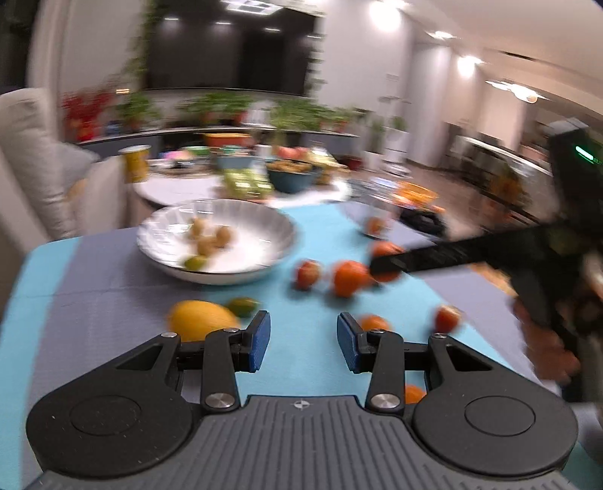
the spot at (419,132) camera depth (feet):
13.0
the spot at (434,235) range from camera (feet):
3.3
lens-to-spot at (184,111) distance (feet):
6.9
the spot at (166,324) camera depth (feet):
0.7
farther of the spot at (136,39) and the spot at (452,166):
spot at (452,166)
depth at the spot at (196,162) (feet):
3.3
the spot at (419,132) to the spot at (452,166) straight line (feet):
2.7
